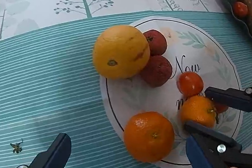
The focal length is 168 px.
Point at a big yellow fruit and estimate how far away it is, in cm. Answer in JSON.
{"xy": [120, 51], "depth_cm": 13.7}
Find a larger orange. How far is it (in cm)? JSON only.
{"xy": [149, 137], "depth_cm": 13.1}
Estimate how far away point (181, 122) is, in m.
0.177
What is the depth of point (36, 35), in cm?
18.0
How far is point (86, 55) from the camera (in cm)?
18.2
